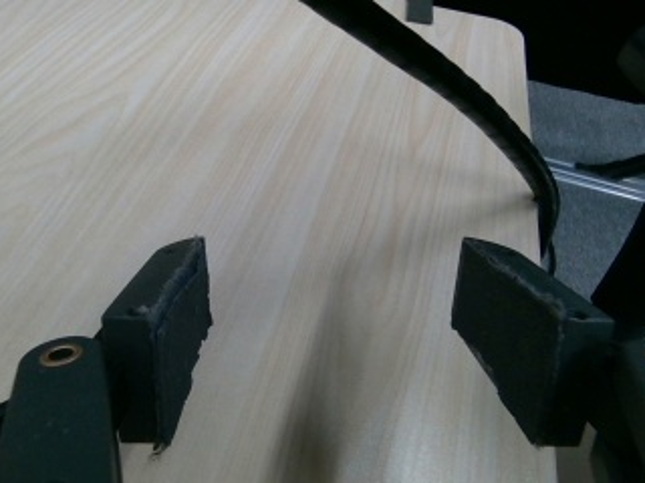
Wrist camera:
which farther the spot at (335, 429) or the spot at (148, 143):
The spot at (148, 143).
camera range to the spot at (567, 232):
45.4 inches.
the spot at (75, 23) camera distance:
11.5 inches.
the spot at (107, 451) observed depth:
1.9 inches.
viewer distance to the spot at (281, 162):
8.9 inches.
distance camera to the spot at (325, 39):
12.3 inches.
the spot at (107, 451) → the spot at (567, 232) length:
50.5 inches.
